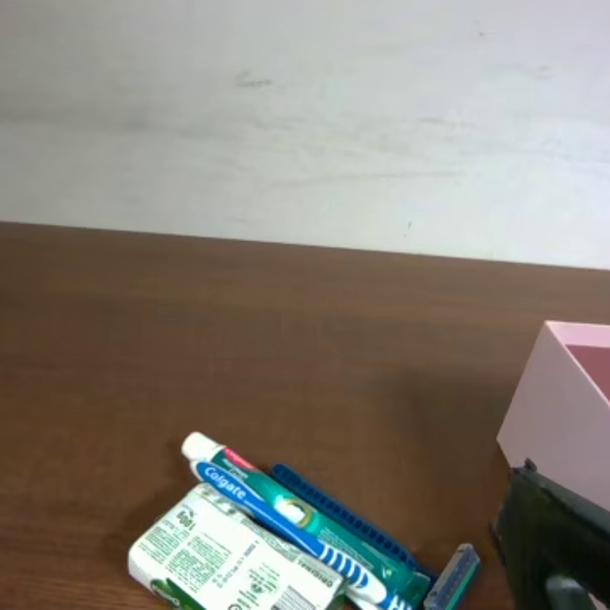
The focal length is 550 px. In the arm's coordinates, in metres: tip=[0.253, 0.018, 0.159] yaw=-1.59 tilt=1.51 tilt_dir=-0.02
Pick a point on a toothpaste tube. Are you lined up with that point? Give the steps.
Toothpaste tube: at (312, 532)
Where the gripper would land if it went straight down: below the image
Offset right in the image ≈ 0.047 m
Offset up in the image ≈ 0.115 m
Image right, in the arm's axes = (cos(yaw), sin(yaw)) = (cos(-1.59), sin(-1.59)) = (-0.019, -1.000)
Image up, in the arm's axes = (-sin(yaw), cos(yaw)) = (1.000, -0.019)
Move = offset right × image right + offset up × image up = 0.047 × (-0.019, -1.000) + 0.115 × (1.000, -0.019) = (0.114, -0.049) m
New position = tip + move = (0.253, 0.018) + (0.114, -0.049) = (0.367, -0.031) m
Length of the move = √(0.114² + (-0.049)²) = 0.124 m
Lined up (within 0.02 m)? 0.124 ≥ 0.02, so no
